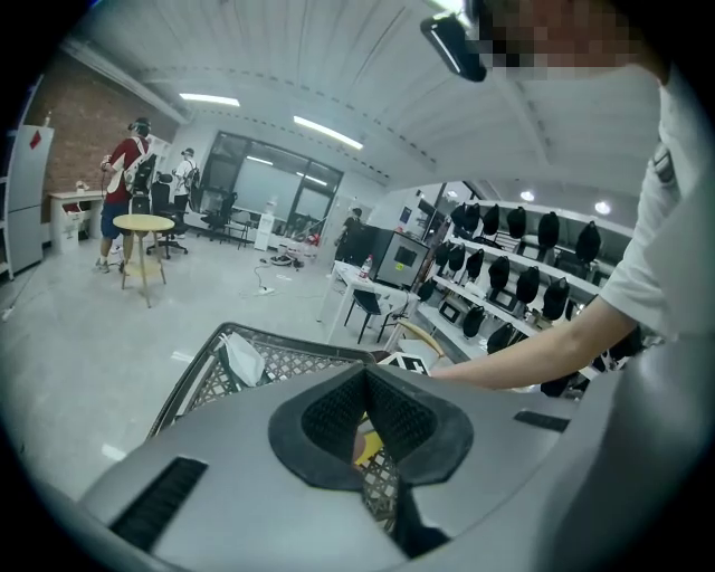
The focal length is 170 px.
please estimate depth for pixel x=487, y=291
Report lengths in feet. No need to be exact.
4 ft
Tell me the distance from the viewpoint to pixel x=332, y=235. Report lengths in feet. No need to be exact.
13 ft
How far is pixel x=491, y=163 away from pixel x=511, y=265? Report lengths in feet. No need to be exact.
6 ft
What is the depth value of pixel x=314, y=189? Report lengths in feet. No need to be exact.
13 ft
